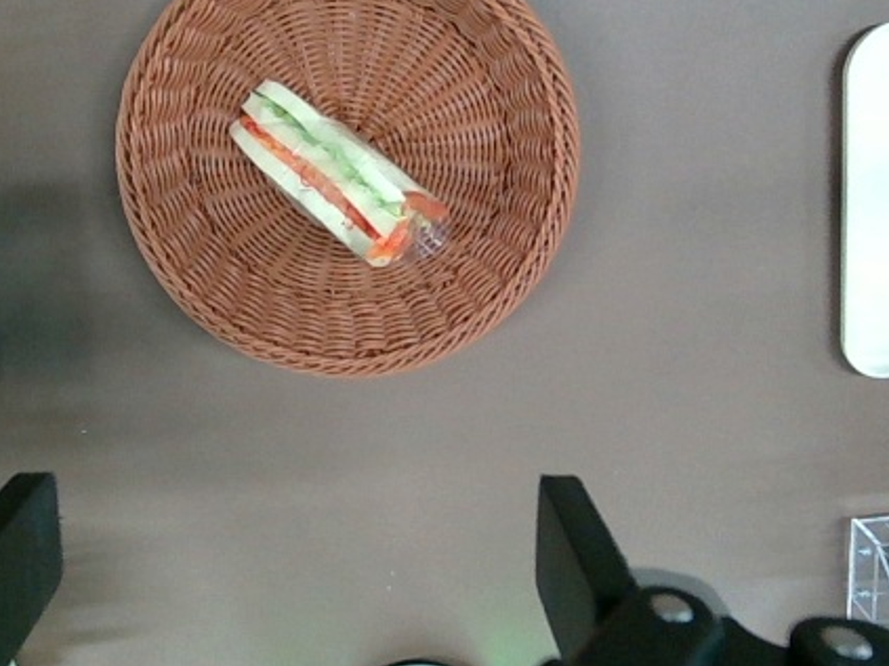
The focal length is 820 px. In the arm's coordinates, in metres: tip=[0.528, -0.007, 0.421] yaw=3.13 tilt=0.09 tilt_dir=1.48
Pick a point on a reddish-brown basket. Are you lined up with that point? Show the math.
Reddish-brown basket: pixel (408, 43)
Where the gripper would land: (343, 183)
Offset right in the image ≈ 0.042 m
Offset up in the image ≈ 0.074 m
Image right, in the arm's axes = (cos(yaw), sin(yaw)) = (cos(3.13), sin(3.13)) = (-1.000, 0.012)
Image up, in the arm's axes = (-sin(yaw), cos(yaw)) = (-0.012, -1.000)
Move = offset right × image right + offset up × image up = 0.042 × (-1.000, 0.012) + 0.074 × (-0.012, -1.000) = (-0.043, -0.073) m
Goal = tip + move = (0.528, -0.007) + (-0.043, -0.073) = (0.485, -0.080) m
Distance to move = √((-0.043)² + (-0.073)²) = 0.085 m
Lined up (within 0.02 m)? 0.085 ≥ 0.02, so no
